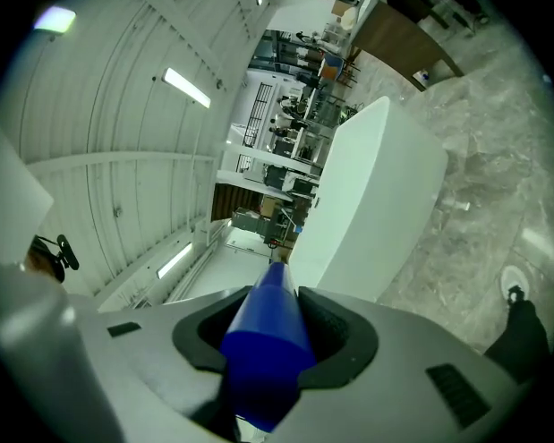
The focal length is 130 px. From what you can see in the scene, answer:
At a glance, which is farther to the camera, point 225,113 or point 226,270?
point 226,270

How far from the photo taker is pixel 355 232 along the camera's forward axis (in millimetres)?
606

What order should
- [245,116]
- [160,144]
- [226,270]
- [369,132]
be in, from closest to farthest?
[369,132]
[160,144]
[226,270]
[245,116]

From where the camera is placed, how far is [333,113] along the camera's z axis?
2611mm

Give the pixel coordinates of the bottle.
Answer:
(263, 348)

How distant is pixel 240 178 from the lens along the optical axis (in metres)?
4.216

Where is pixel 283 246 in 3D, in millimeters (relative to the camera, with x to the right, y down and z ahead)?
(160, 638, 3394)

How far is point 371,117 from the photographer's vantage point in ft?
1.733

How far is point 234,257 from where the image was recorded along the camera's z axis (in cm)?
473.2

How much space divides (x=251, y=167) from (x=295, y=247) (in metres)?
6.676

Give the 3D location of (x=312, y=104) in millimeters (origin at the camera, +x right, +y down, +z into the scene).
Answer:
(793, -2586, 2377)

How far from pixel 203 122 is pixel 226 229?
13.034 feet

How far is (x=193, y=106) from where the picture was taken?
1826 mm

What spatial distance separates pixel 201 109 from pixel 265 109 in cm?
473.2

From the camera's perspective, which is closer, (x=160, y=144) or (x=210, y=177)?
(x=160, y=144)

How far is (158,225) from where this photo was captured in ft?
6.747

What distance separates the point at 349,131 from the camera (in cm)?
78.7

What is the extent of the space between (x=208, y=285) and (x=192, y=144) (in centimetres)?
359.6
